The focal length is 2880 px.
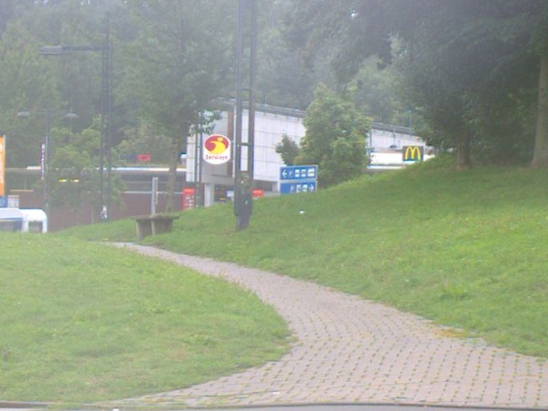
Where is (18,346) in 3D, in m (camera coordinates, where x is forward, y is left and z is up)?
(25.36, 2.25, -1.23)

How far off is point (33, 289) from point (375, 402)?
7.41 m

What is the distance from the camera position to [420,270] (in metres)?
34.7

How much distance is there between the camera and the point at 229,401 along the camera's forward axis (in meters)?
22.0

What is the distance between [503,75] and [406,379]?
2827 cm

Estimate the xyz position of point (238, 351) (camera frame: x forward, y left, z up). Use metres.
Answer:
(24.81, 0.30, -1.25)

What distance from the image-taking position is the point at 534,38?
44.7 meters

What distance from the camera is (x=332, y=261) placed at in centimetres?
3804

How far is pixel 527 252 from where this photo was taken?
1291 inches

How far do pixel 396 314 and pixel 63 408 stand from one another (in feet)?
26.2

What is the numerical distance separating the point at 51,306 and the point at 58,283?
3.59 feet

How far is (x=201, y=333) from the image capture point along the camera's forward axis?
25.4 m

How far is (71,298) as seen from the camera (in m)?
27.1

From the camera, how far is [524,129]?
5074 cm

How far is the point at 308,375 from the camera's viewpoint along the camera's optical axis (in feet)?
76.9

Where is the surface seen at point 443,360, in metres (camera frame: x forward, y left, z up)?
(24.17, -1.41, -1.29)
